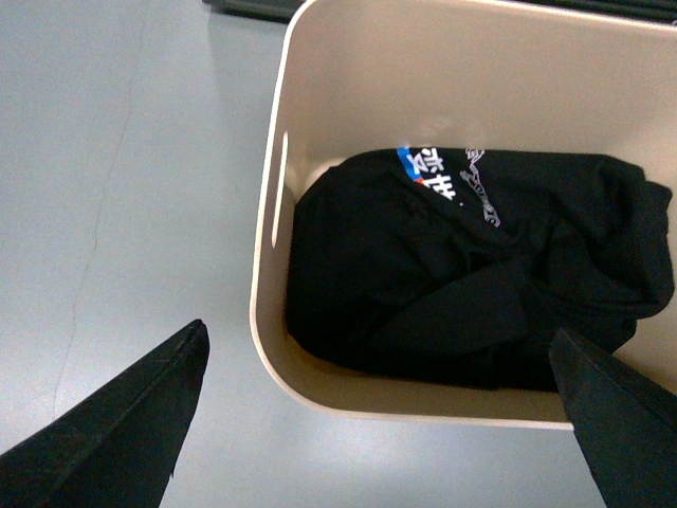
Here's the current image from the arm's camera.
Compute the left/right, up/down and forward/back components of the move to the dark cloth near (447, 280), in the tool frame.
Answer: right by 9.0cm, then down by 14.0cm, then forward by 24.2cm
